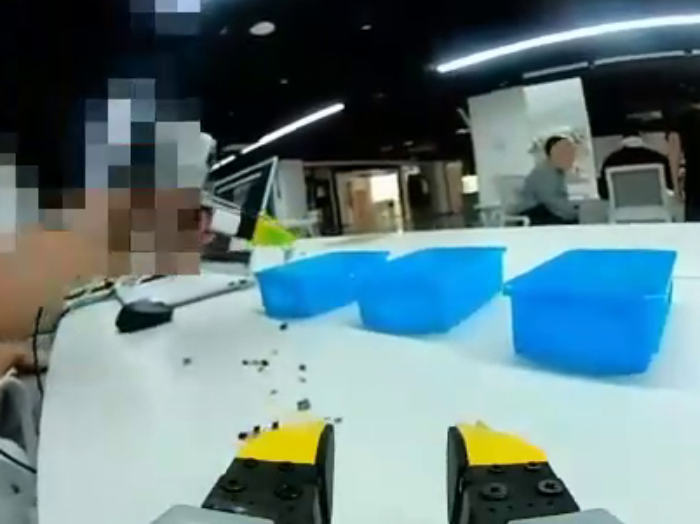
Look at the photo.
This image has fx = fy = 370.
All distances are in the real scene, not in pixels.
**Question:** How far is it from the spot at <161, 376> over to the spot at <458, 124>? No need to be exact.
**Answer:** About 4.6m.

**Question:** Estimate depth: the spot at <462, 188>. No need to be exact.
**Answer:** About 4.3m.

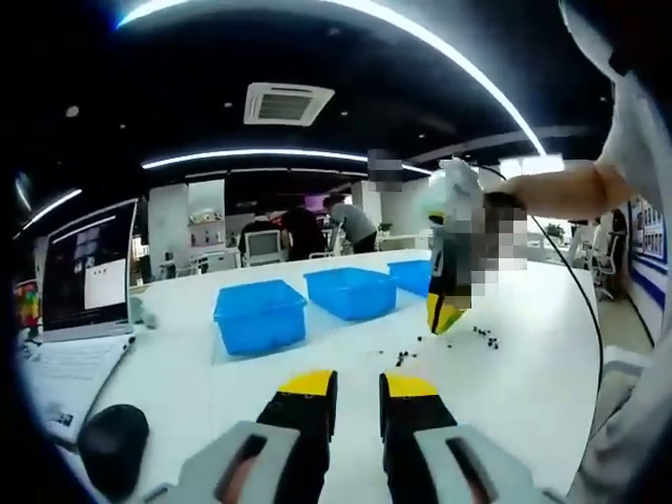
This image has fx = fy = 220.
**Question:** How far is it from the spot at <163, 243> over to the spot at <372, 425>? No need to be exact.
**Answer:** About 4.4m.

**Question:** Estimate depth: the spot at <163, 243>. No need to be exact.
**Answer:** About 2.9m.

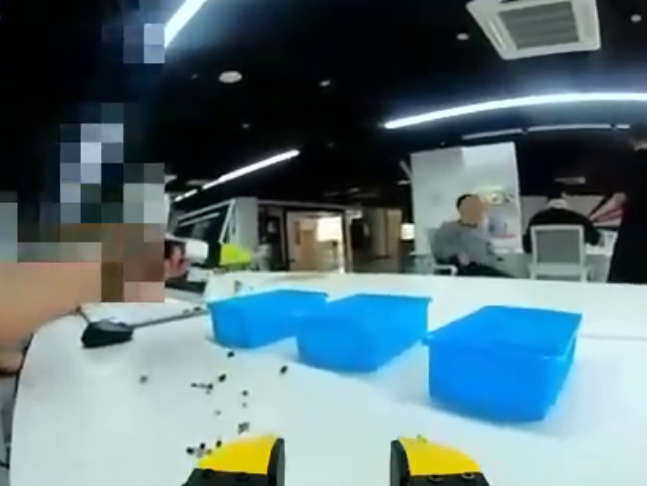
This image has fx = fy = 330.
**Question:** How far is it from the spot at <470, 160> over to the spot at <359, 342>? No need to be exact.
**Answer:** About 4.2m.

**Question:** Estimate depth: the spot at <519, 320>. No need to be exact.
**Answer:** About 0.3m.

